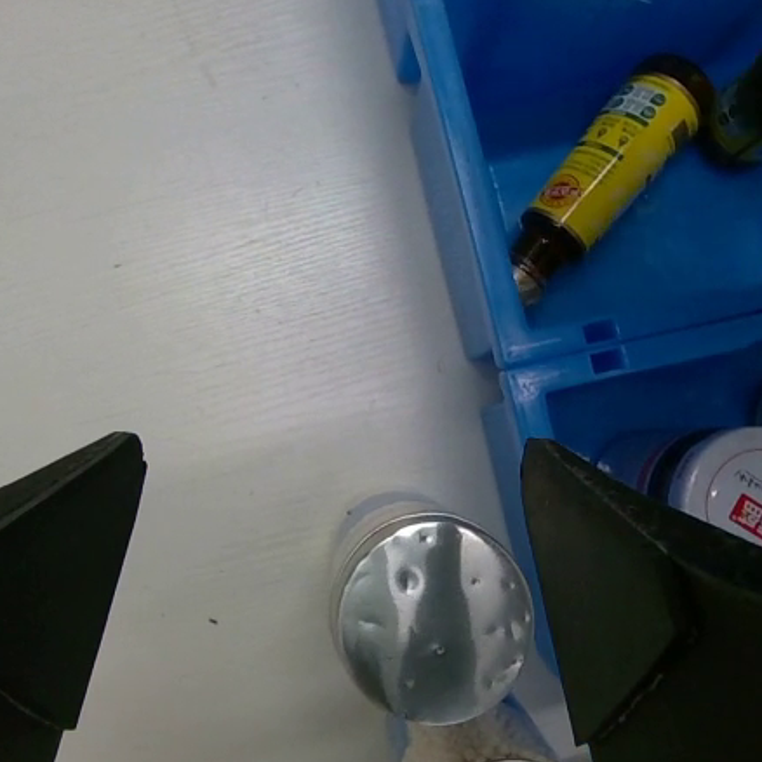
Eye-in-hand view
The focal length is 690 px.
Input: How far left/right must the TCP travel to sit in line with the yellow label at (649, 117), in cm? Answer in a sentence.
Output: The lateral shift required before the jaws line up with the yellow label at (649, 117) is 14 centimeters to the right.
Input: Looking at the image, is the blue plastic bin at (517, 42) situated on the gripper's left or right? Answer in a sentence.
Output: From the hand's current position, the blue plastic bin at (517, 42) is to the right.
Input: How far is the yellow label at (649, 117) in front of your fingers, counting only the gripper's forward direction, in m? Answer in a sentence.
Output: The forward offset of the yellow label at (649, 117) from the gripper's fingertips along the tool axis is 0.21 meters.
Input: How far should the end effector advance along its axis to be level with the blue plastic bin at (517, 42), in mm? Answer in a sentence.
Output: Along the tool axis, the blue plastic bin at (517, 42) sits beyond the tool tip by 216 millimeters.
